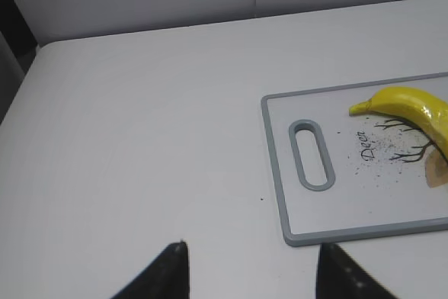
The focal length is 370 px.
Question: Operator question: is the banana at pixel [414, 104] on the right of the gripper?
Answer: yep

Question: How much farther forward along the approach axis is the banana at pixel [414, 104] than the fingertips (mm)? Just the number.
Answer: 336

